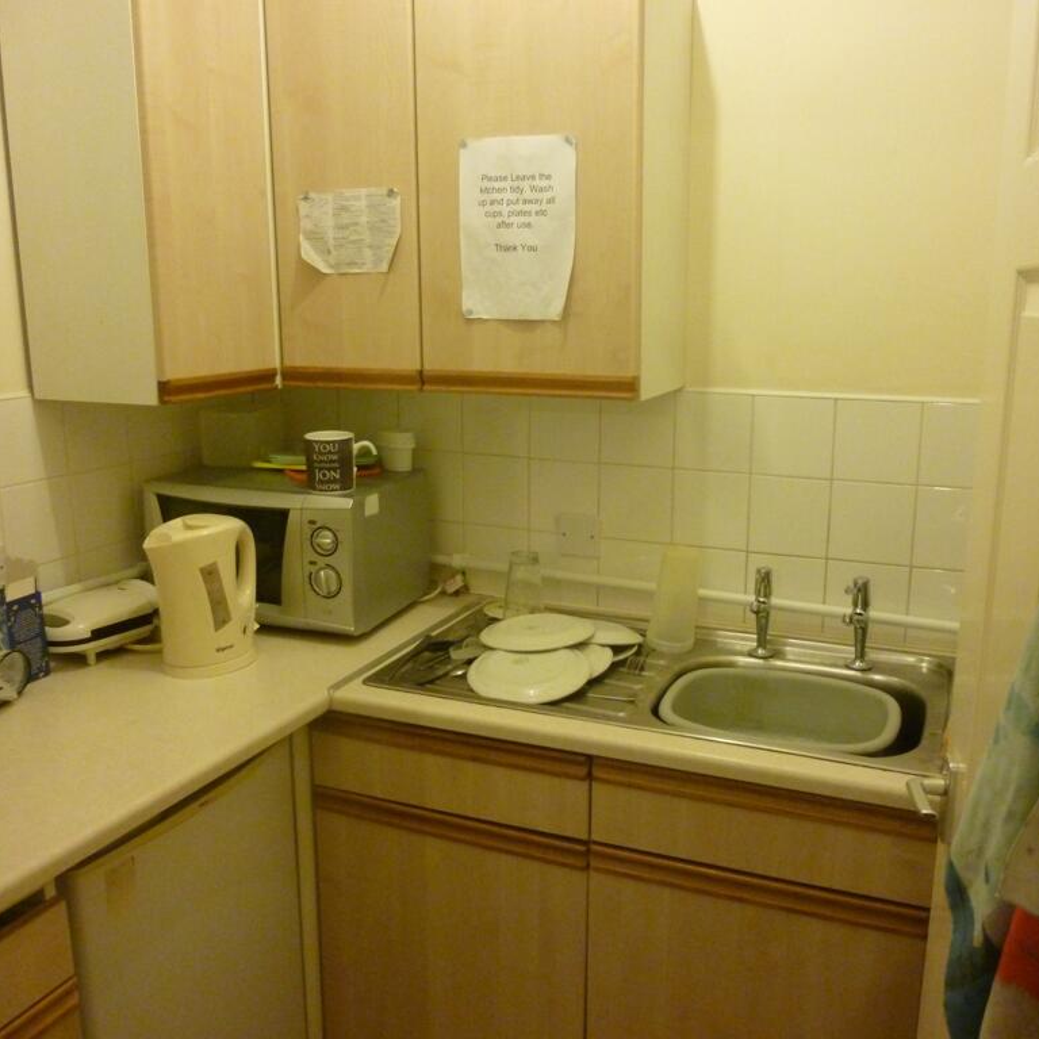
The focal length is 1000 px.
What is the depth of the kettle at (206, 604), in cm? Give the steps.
Opposite edges: (199, 514), (199, 676)
Real size ≈ 27.9 cm
Size in the image = 676 − 514 = 162 px
Depth = focal length × real size ÷ size in the image = 1000 × 27.9 ÷ 162 = 172.2 cm
